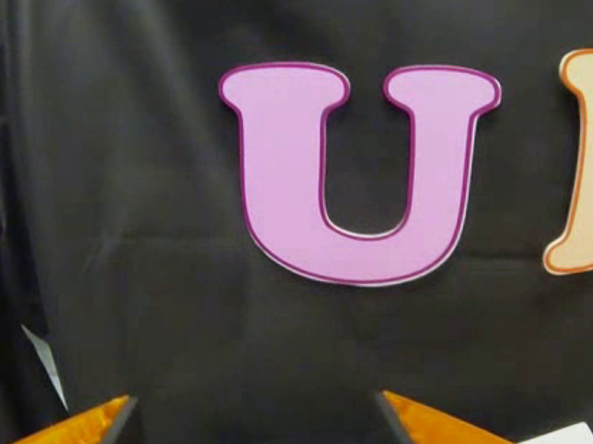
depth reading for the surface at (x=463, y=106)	17.2 in
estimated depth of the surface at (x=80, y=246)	18.5 in
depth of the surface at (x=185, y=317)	20.4 in
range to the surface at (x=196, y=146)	19.4 in
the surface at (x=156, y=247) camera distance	19.5 in
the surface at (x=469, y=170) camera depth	18.2 in
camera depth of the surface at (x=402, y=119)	18.1 in
